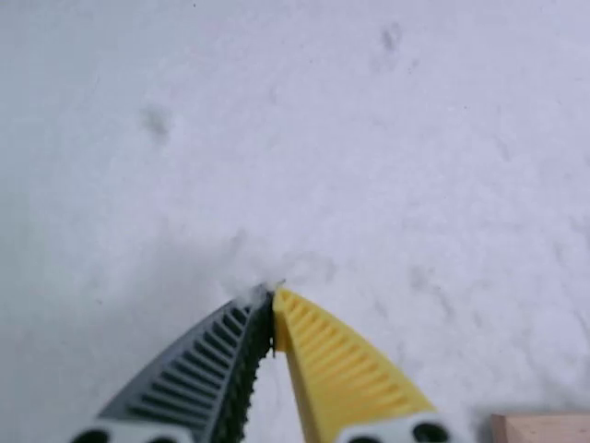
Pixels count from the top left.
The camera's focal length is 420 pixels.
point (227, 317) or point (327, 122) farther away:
Point (327, 122)
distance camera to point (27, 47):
0.185 m
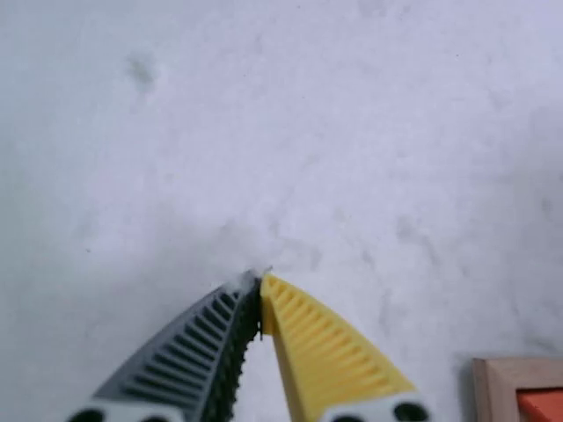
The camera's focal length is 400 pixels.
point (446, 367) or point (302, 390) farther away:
Point (446, 367)
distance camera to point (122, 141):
0.156 m
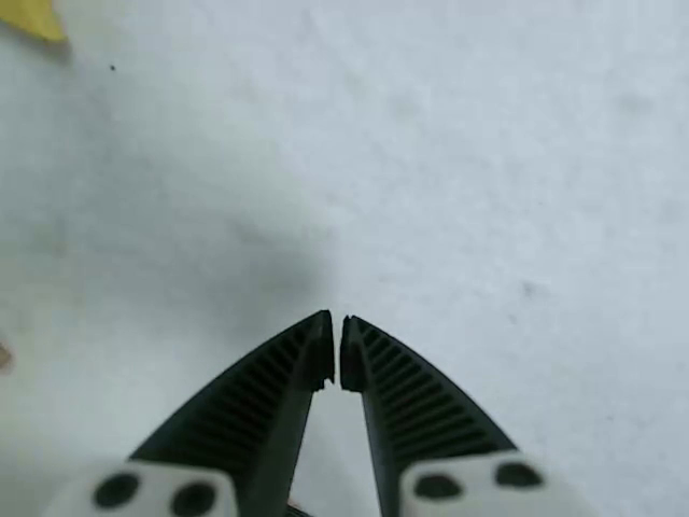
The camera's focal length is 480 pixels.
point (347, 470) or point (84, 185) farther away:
Point (347, 470)
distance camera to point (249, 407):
0.094 m
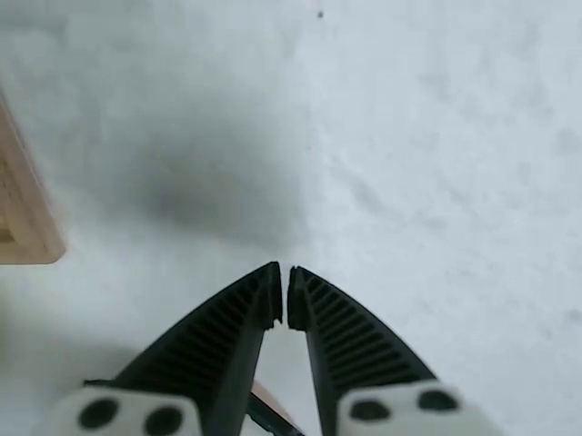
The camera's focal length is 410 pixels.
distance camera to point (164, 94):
0.113 m
